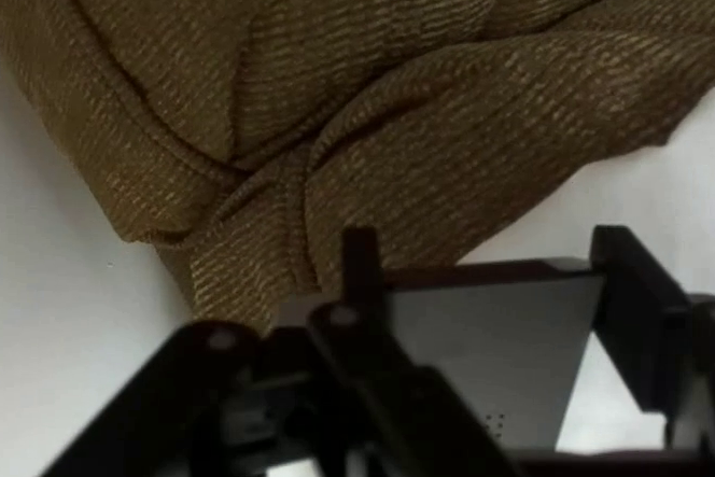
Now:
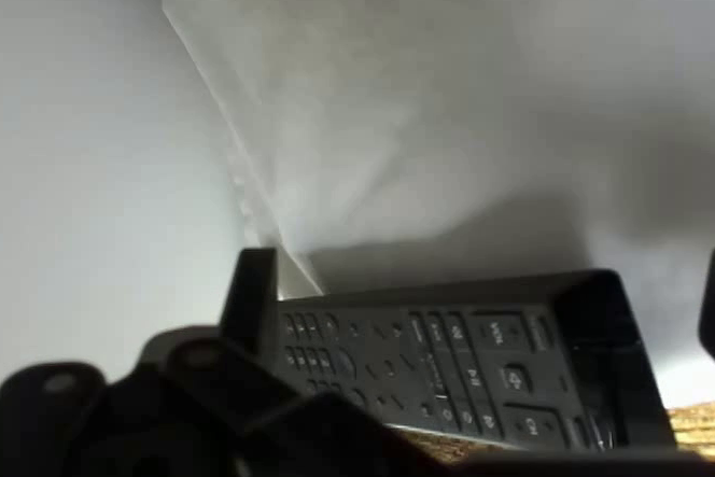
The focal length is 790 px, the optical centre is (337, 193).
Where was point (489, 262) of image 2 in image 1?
out of view
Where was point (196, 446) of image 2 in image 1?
on the gripper
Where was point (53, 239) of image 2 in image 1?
out of view
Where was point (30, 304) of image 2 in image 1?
out of view
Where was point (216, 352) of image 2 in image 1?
on the gripper
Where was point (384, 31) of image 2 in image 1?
out of view
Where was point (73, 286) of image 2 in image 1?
out of view
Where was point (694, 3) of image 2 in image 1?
out of view
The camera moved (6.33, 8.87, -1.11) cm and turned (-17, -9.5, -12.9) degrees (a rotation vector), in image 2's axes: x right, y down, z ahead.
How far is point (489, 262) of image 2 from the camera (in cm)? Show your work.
Match in image 1: out of view, so can't triangulate
Estimated depth: about 22.0 cm
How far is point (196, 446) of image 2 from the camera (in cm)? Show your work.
Match in image 1: it moves with the camera, so can't triangulate
Estimated depth: about 11.2 cm
